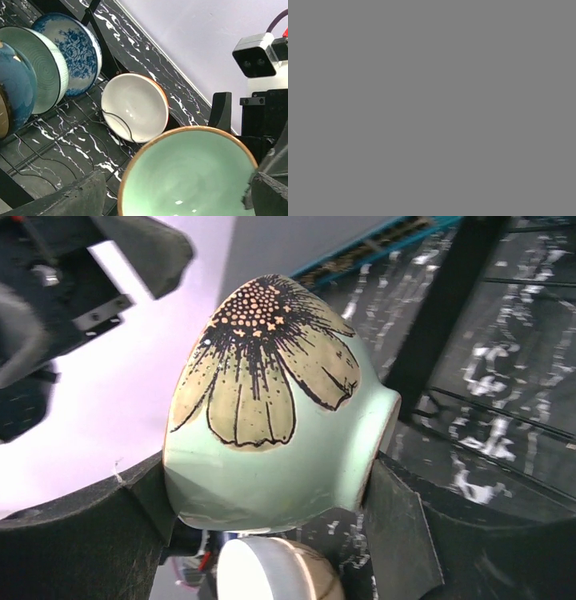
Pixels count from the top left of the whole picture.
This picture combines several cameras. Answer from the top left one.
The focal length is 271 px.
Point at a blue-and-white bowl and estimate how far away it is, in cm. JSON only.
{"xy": [72, 53], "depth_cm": 42.5}
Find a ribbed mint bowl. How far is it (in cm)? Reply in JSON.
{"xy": [49, 70], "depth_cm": 33.0}
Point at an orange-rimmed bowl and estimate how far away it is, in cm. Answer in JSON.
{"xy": [135, 107], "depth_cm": 46.8}
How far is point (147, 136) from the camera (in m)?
0.460
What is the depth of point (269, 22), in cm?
66.9
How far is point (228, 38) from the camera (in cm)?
72.3
